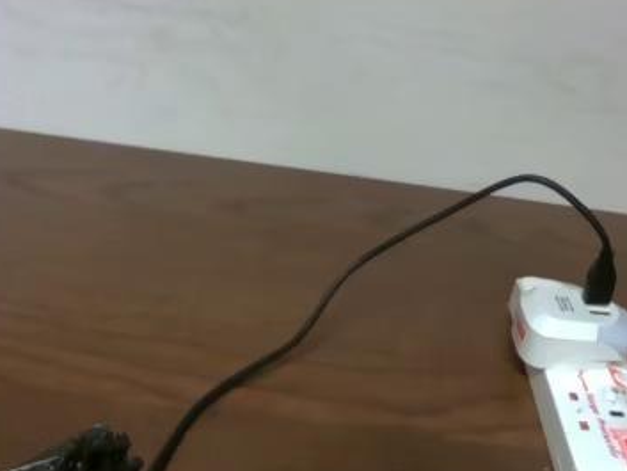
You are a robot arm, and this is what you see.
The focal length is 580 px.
[request] In terms of distance to the camera, which is greater: pixel (x=194, y=390) or pixel (x=260, y=303)?
[reply] pixel (x=260, y=303)
[request] Can you measure pixel (x=194, y=390) to pixel (x=345, y=294)? Report lengths in centimetres. Digits only.
[reply] 14.0
[request] Find which of pixel (x=270, y=125) and pixel (x=345, y=294) lies farther from the camera.
[reply] pixel (x=270, y=125)
